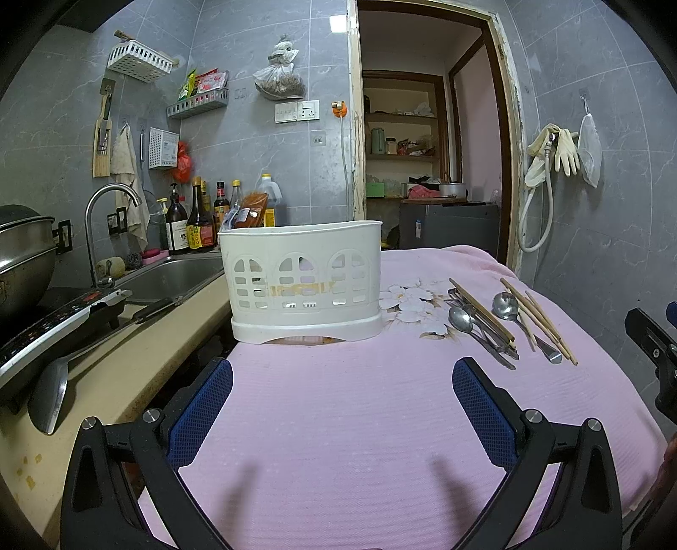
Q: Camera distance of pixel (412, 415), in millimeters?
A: 180mm
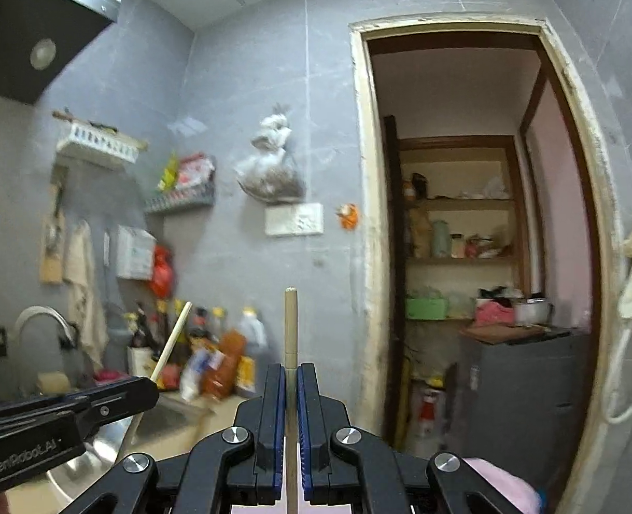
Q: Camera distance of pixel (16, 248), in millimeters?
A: 563mm
